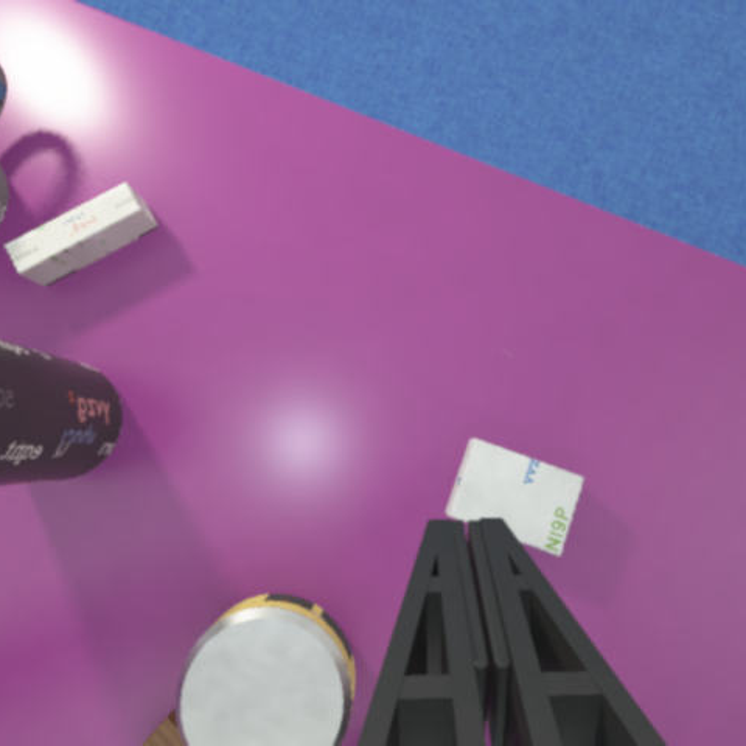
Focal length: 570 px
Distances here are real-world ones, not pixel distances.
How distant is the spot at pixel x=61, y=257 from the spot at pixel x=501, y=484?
10.6in
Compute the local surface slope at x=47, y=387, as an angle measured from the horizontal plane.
90°
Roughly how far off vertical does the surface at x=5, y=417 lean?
0°
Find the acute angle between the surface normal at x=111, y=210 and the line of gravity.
0°
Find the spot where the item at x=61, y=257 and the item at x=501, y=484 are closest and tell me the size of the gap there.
8.7in
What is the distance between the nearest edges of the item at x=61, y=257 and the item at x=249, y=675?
8.3in
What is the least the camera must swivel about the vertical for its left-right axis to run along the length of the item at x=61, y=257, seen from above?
30°
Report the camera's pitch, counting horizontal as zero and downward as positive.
82°
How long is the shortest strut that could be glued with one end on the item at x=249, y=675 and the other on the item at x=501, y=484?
3.2in
